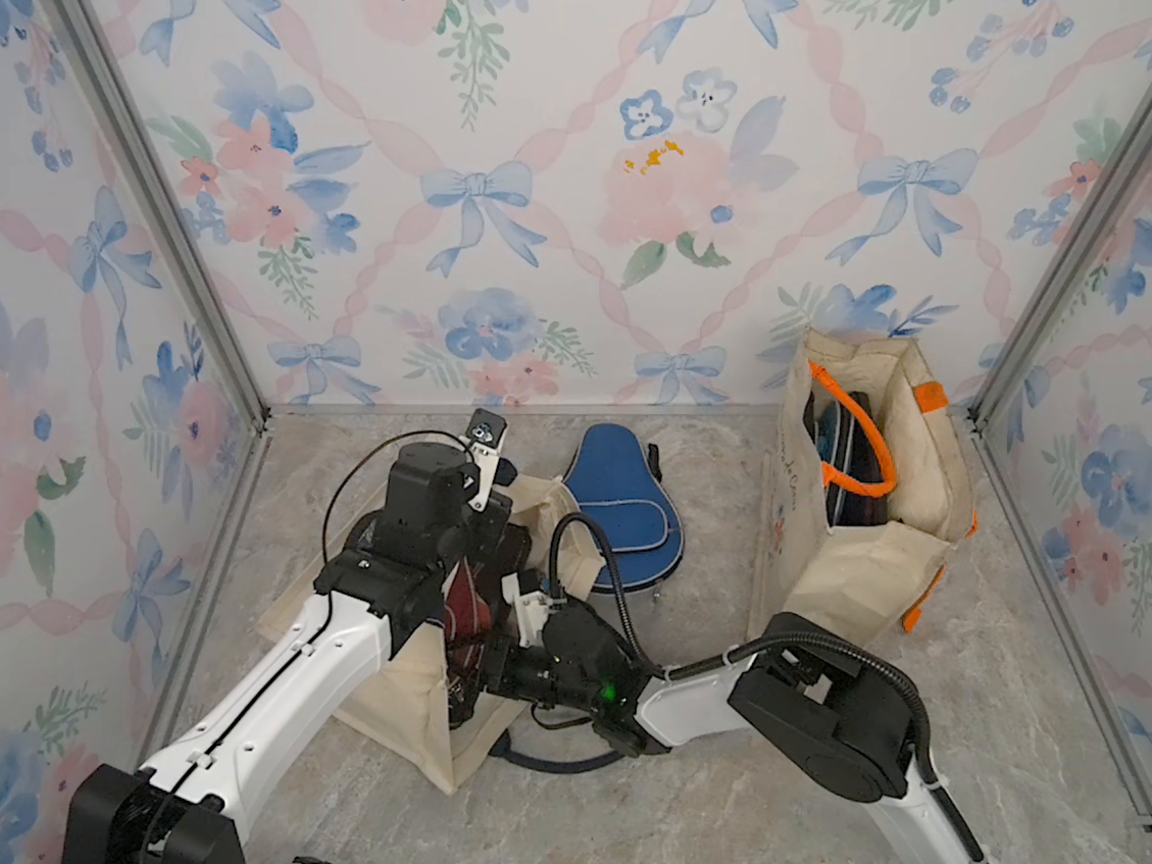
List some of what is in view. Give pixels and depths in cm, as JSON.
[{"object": "dark items in orange bag", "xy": [844, 445], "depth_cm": 93.2}]
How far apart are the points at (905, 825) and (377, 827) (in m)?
0.544
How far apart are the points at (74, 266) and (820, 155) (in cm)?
87.3
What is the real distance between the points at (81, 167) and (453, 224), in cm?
42.0
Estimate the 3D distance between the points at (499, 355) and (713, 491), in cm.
39.0
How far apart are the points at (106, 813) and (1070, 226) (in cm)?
120.6
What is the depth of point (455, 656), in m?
0.898
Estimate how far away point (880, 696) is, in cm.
57.3
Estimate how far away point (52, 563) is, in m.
0.784
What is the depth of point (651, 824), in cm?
83.5
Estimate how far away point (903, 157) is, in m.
0.949
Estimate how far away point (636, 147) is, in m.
0.941
